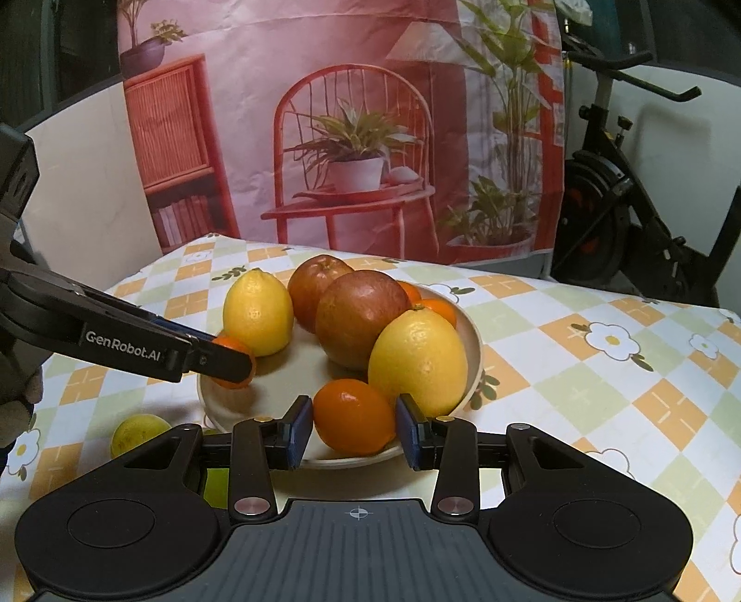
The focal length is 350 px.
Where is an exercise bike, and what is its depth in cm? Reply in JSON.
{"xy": [598, 243], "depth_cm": 96.9}
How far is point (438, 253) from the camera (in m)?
1.005
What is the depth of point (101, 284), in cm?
104.4
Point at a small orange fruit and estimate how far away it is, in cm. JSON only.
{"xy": [353, 419], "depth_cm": 14.0}
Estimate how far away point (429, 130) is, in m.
0.801
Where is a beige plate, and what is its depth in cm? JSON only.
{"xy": [302, 368], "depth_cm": 25.5}
